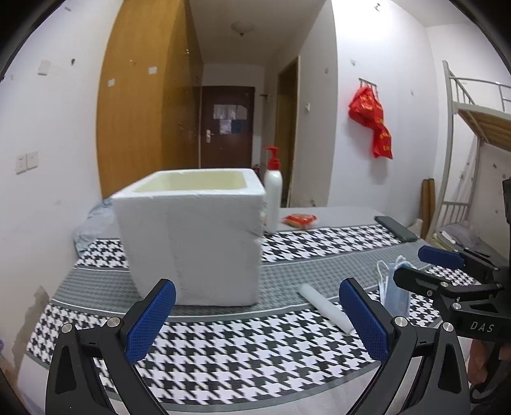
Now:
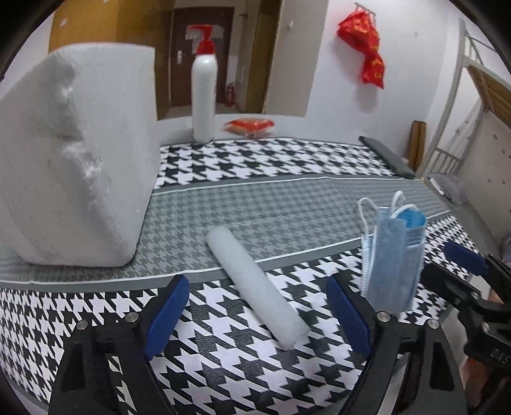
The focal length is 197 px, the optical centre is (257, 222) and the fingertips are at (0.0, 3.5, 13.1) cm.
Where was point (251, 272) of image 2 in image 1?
[325, 303]
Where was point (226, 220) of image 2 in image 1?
[305, 281]
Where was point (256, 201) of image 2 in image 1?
[318, 271]
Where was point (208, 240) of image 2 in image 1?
[299, 291]
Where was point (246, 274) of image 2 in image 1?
[324, 304]
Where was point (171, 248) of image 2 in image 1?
[278, 296]
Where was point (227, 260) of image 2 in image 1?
[313, 299]
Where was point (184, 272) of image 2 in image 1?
[290, 306]
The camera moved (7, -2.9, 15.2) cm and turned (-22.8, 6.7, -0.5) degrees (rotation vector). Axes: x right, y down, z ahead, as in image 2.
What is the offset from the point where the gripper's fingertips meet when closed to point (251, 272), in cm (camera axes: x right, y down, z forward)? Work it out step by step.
In image 1: (325, 303)
Lens distortion: too large to triangulate
Depth: about 13.9 cm
Right of the camera = (x - centre x) * depth / focal length = (251 - 257) * 13.9 / 197 = -0.4 cm
Down from the camera = (y - centre y) * depth / focal length = (272 - 222) * 13.9 / 197 = 3.5 cm
Offset = (right, down, depth) - fingertips = (-0.4, 3.5, 13.9) - (0.0, 3.5, 13.1) = (-0.4, 0.0, 0.8) cm
Would closing now pinch that exact spot? maybe
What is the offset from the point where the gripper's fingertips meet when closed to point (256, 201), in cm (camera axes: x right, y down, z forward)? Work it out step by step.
In image 1: (318, 271)
Lens distortion: too large to triangulate
Depth: about 20.8 cm
Right of the camera = (x - centre x) * depth / focal length = (256 - 257) * 20.8 / 197 = -0.1 cm
Down from the camera = (y - centre y) * depth / focal length = (201 - 222) * 20.8 / 197 = -2.2 cm
Offset = (right, down, depth) - fingertips = (-0.1, -2.2, 20.8) - (0.0, 3.5, 13.1) = (-0.1, -5.7, 7.7) cm
Would closing now pinch that exact spot? no
